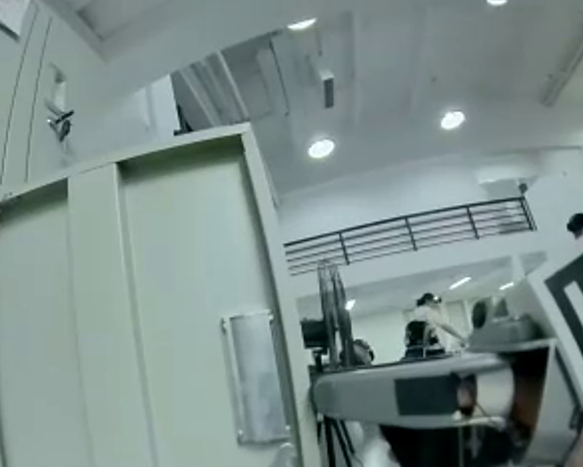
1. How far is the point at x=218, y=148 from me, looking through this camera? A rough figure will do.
About 26 cm.
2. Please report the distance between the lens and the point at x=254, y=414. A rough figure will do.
Depth: 16 cm.
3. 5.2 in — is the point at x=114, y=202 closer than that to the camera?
no
